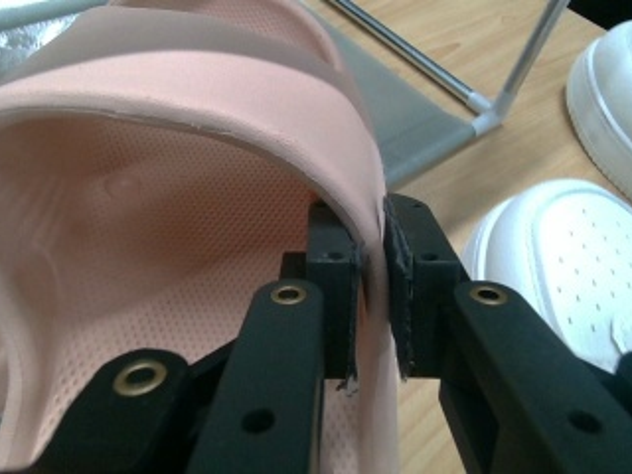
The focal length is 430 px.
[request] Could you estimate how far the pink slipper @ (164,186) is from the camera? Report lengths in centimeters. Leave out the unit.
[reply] 15.1
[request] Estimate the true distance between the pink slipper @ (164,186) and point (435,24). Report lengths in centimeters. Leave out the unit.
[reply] 30.6
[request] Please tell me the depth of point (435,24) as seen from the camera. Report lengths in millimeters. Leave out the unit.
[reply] 359
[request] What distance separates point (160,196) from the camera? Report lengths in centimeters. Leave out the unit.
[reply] 14.9
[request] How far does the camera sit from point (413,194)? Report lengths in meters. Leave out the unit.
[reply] 0.247
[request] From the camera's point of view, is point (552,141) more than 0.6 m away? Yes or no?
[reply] No
